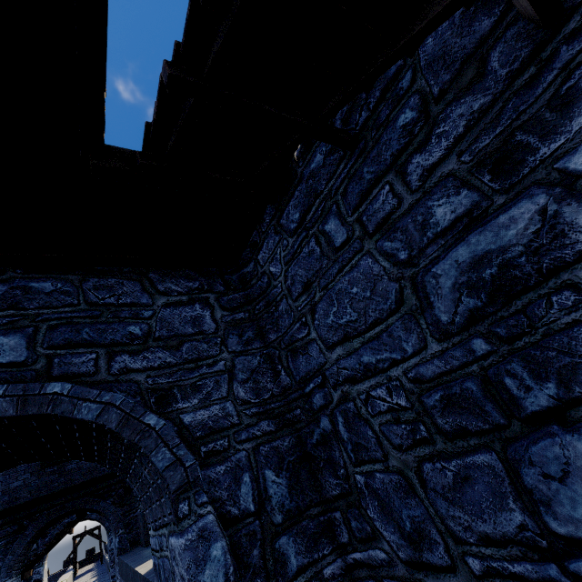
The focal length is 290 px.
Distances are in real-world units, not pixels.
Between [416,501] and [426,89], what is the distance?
335 cm

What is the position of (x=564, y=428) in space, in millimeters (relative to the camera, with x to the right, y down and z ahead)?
(1581, 797, 1684)

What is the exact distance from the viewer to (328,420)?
3330 mm

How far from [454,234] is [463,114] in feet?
2.73

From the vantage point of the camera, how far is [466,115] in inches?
80.0

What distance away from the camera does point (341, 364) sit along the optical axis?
3.12 metres

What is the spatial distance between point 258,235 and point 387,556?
13.1ft

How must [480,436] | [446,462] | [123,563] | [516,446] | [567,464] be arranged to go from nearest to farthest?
1. [567,464]
2. [516,446]
3. [480,436]
4. [446,462]
5. [123,563]

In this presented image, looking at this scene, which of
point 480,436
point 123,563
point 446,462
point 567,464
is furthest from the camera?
point 123,563

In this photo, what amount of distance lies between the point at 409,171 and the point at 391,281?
0.92 metres

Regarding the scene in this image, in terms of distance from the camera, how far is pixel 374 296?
2.74m

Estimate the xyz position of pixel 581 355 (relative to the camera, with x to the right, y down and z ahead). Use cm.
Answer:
(161, 35, 161)

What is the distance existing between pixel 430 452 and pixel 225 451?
212 centimetres

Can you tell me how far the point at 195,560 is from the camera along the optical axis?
245 cm

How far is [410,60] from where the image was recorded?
2.34 meters

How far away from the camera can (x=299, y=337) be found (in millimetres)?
3711

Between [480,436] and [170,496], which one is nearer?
[480,436]

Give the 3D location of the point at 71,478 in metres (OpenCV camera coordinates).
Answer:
(-8.11, 6.93, 10.74)

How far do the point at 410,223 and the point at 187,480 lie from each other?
317 cm

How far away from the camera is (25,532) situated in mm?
9781

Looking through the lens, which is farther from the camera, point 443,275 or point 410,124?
point 410,124

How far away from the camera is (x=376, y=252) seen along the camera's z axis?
8.85 ft

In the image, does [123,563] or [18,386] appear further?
[123,563]
